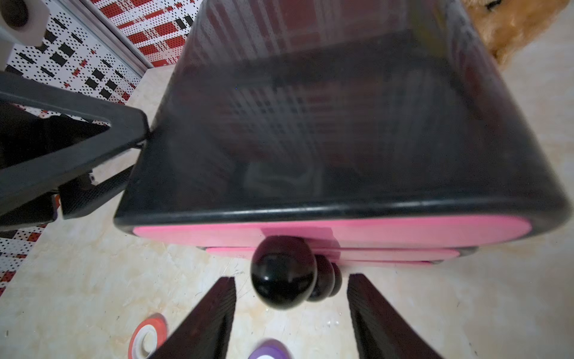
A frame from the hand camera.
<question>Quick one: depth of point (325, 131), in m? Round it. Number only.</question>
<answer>0.08</answer>
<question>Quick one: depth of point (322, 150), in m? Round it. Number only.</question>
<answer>0.08</answer>
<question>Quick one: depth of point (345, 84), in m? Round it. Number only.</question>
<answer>0.09</answer>
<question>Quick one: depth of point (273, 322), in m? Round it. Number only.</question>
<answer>0.23</answer>
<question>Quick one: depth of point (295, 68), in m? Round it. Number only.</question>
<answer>0.10</answer>
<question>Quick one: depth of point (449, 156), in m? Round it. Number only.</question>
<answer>0.06</answer>
